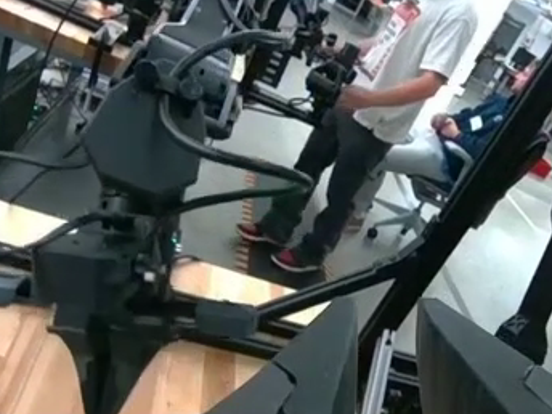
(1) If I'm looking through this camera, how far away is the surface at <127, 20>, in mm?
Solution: 1810mm
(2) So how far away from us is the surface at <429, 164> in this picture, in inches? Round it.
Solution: 120in
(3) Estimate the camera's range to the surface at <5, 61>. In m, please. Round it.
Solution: 1.76m
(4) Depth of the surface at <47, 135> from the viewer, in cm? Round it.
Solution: 250cm
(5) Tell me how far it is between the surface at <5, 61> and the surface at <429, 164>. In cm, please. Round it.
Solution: 217cm
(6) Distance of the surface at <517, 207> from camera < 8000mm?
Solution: yep
